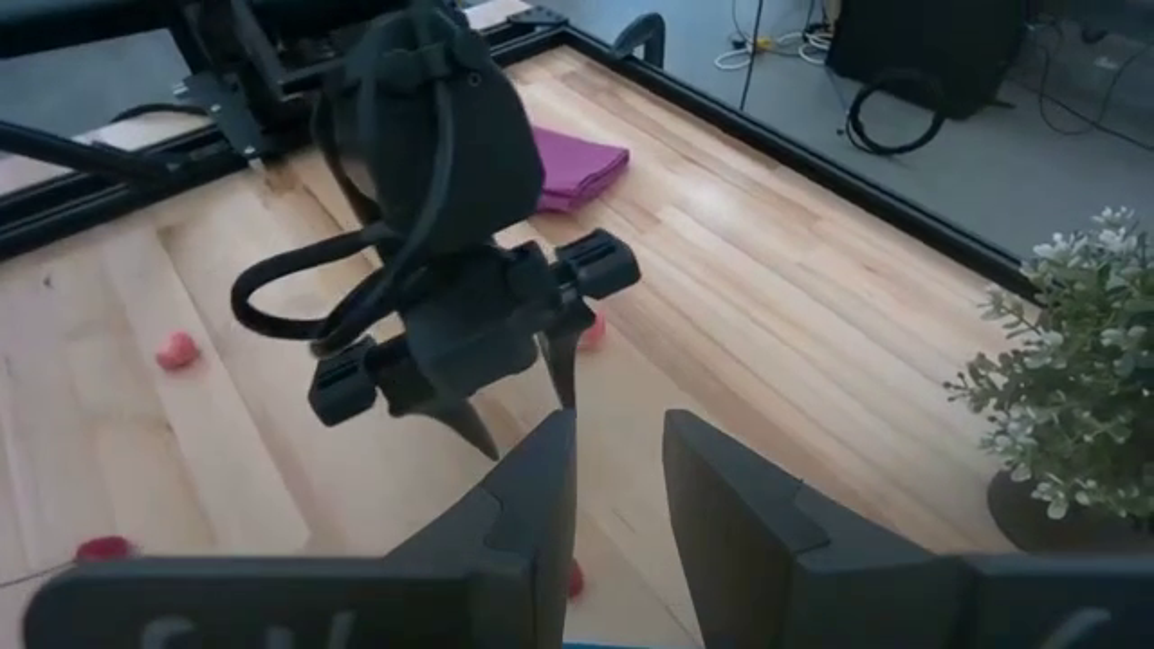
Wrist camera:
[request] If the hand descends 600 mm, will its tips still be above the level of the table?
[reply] Nope.
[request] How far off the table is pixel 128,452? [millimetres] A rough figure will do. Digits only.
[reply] 0
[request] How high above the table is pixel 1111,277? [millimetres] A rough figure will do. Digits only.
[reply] 163
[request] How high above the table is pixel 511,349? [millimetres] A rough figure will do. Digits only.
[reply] 149
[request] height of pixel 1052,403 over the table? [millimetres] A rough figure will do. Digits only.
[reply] 129
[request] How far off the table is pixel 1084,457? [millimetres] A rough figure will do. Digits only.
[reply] 129
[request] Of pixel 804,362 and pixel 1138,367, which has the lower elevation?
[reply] pixel 804,362
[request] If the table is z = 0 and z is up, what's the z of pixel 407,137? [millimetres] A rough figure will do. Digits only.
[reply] 241
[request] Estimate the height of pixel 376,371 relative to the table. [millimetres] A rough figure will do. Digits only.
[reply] 110
